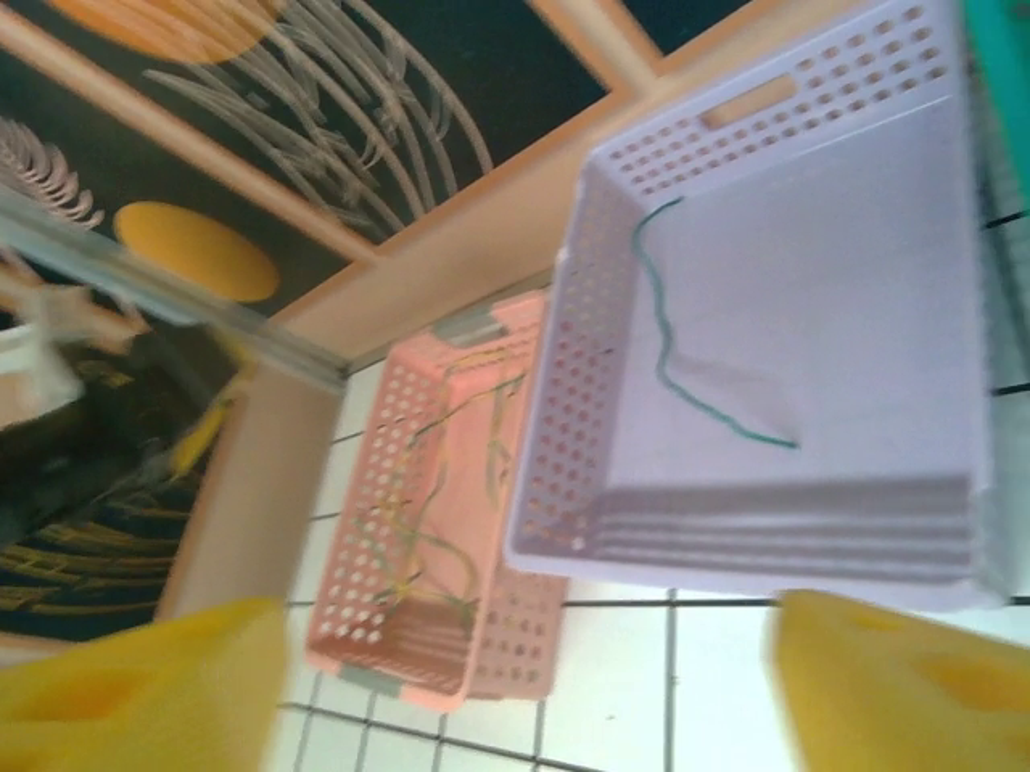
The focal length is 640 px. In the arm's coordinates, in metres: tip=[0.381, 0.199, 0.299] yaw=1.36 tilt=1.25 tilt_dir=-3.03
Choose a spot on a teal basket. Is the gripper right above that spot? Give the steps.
Teal basket: pixel (1003, 52)
Where the gripper would land: below the picture
Error right in the picture ~ 0.124 m
Error up in the picture ~ 0.247 m
Picture right, in the arm's axes = (cos(yaw), sin(yaw)) = (cos(1.36), sin(1.36)) = (0.209, 0.978)
Picture up, in the arm's axes = (-sin(yaw), cos(yaw)) = (-0.978, 0.209)
Move = error right * picture right + error up * picture up = 0.124 * (0.209, 0.978) + 0.247 * (-0.978, 0.209) = (-0.216, 0.173) m
Target = tip + move = (0.381, 0.199) + (-0.216, 0.173) = (0.165, 0.372) m
Length of the move = sqrt((-0.216)**2 + 0.173**2) = 0.277 m
Lined up (within 0.02 m)? 0.277 >= 0.02, so no
